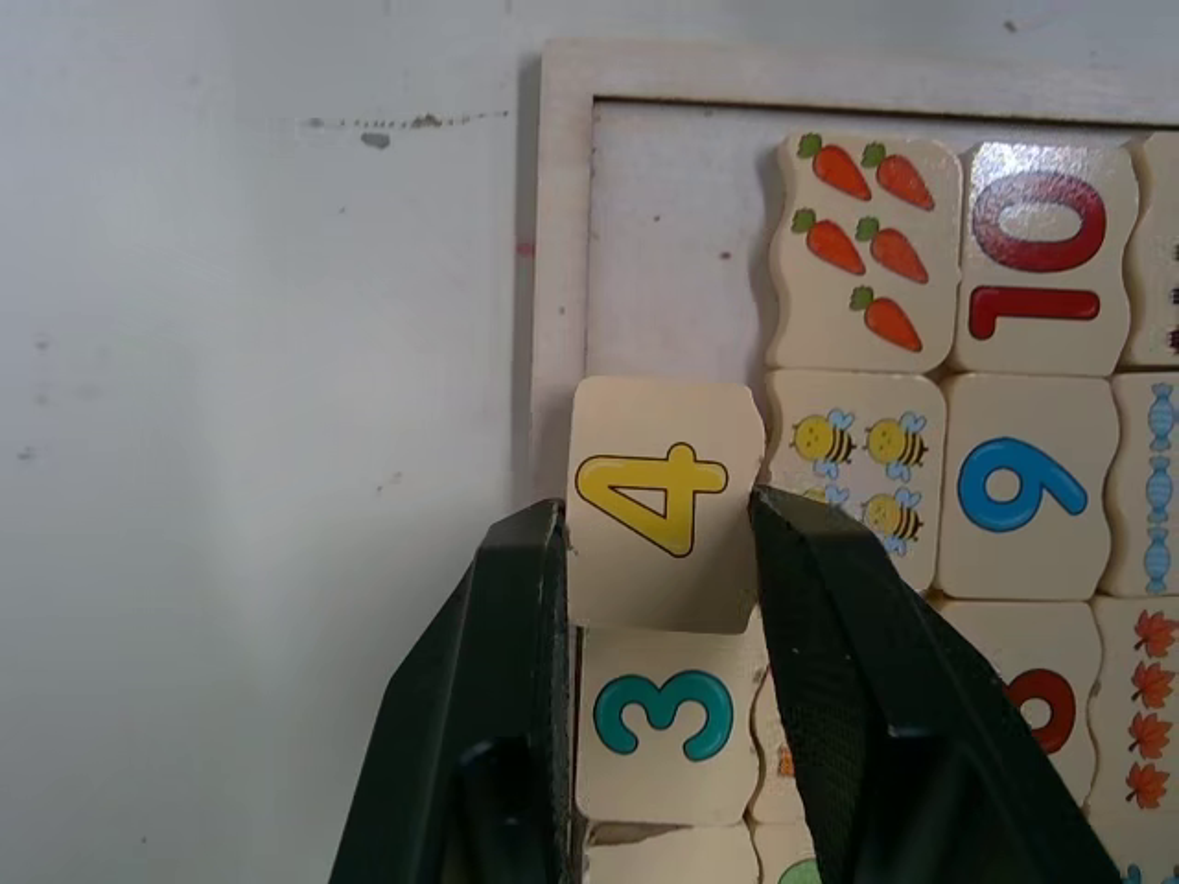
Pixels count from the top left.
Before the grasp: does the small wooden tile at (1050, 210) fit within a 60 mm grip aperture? yes
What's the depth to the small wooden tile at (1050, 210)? 110 mm
